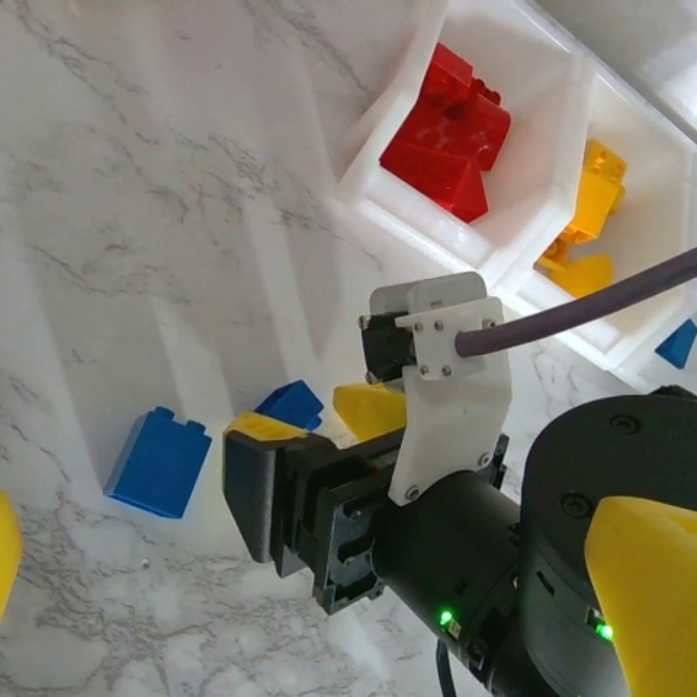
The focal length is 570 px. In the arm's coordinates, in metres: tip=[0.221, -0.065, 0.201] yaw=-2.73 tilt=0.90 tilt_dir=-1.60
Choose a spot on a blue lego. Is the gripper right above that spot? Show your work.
Blue lego: at (161, 458)
Going straight down, the gripper lands at: (104, 507)
Offset right in the picture: about 0.017 m
Offset up in the picture: about 0.022 m
Picture right, in the arm's axes = (cos(yaw), sin(yaw)) = (cos(-2.73), sin(-2.73)) = (-0.916, -0.400)
Picture up, in the arm's axes = (-sin(yaw), cos(yaw)) = (0.400, -0.916)
Move = offset right * picture right + offset up * picture up = 0.017 * (-0.916, -0.400) + 0.022 * (0.400, -0.916) = (-0.007, -0.027) m
New position = tip + move = (0.221, -0.065) + (-0.007, -0.027) = (0.214, -0.092) m
Length of the move = sqrt((-0.007)^2 + (-0.027)^2) = 0.028 m
Lined up (within 0.02 m)? 0.028 >= 0.02, so no
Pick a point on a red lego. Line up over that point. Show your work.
Red lego: at (449, 177)
Going straight down, the gripper lands at: (104, 507)
Offset right in the picture: about 0.173 m
Offset up in the picture: about 0.195 m
Picture right, in the arm's axes = (cos(yaw), sin(yaw)) = (cos(-2.73), sin(-2.73)) = (-0.916, -0.400)
Picture up, in the arm's axes = (-sin(yaw), cos(yaw)) = (0.400, -0.916)
Move = offset right * picture right + offset up * picture up = 0.173 * (-0.916, -0.400) + 0.195 * (0.400, -0.916) = (-0.080, -0.248) m
New position = tip + move = (0.221, -0.065) + (-0.080, -0.248) = (0.141, -0.313) m
Length of the move = sqrt((-0.080)^2 + (-0.248)^2) = 0.261 m
Lined up already (within 0.02 m)? 0.261 >= 0.02, so no
